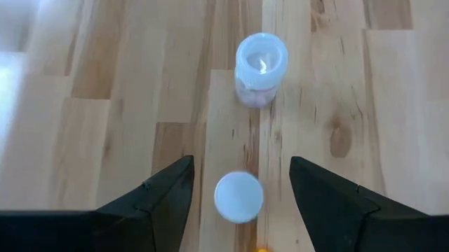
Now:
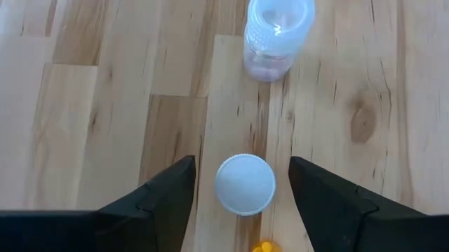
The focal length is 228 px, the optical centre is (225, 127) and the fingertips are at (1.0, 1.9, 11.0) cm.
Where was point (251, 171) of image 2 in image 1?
[244, 185]
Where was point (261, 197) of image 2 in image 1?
[252, 206]
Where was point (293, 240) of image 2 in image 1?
[286, 246]
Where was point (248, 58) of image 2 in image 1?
[239, 90]
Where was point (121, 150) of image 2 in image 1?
[132, 172]
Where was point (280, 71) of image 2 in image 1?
[267, 99]
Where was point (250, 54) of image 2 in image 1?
[240, 88]
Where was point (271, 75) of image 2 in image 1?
[259, 102]
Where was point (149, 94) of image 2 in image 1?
[156, 122]
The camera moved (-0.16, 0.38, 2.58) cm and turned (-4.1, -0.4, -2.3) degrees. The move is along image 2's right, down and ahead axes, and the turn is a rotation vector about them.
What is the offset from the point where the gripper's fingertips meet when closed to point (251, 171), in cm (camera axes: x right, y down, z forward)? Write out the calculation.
Same point in image 1: (244, 185)
Lens distortion: small
Corrected for the turn = (244, 185) rotated by (4.1, 0.4, 2.3) degrees = (243, 169)
Shift in x = 243 − 251 = -8 px, too small to triangulate
Depth ≈ 9.8 cm
Right of the camera = (x − centre x) × depth / focal length = (251 − 225) × 9.8 / 228 = 1.1 cm
Down from the camera = (y − centre y) × depth / focal length = (171 − 127) × 9.8 / 228 = 1.9 cm
From the fingertips = (right, down, depth) − fingertips = (1.1, 1.9, 9.8) − (1.0, 1.9, 11.0) = (0.1, 0.0, -1.2) cm
Between the fingers? yes
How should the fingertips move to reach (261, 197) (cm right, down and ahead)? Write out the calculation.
Same point in image 1: (252, 206)
Lens distortion: small
Corrected for the turn = (252, 206) rotated by (4.1, 0.4, 2.3) degrees = (250, 189)
Shift in x = 250 − 261 = -11 px
Pixels from centre = 250 − 225 = 25 px
Depth = (focal length × move right − pixels from centre × move ahead) / shift = (228 × (-0.16) − 25 × 2.58) / (-11) = (-36.48 − 64.5) / (-11) = -100.98 / (-11) = 9.2 cm
Right of the camera = (x − centre x) × depth / focal length = (261 − 225) × 9.2 / 228 = 1.5 cm
Down from the camera = (y − centre y) × depth / focal length = (197 − 127) × 9.2 / 228 = 2.8 cm
From the fingertips = (right, down, depth) − fingertips = (1.5, 2.8, 9.2) − (1.0, 1.9, 11.0) = (0.5, 0.9, -1.8) cm
Between the fingers? yes
